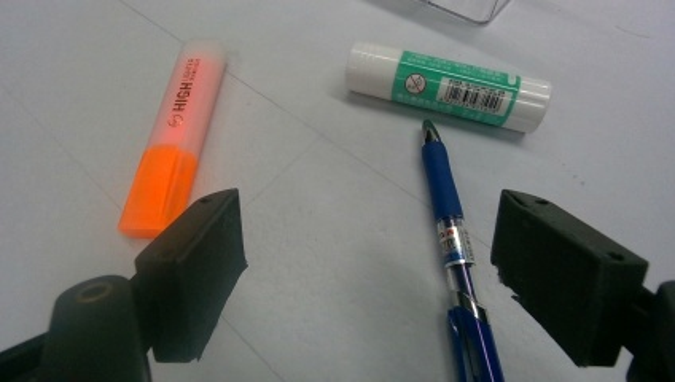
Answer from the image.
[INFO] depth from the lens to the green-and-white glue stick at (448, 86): 16.4 centimetres
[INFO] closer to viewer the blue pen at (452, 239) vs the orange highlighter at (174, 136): the blue pen
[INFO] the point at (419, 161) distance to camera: 16.9 centimetres
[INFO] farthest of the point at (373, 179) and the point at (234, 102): the point at (234, 102)
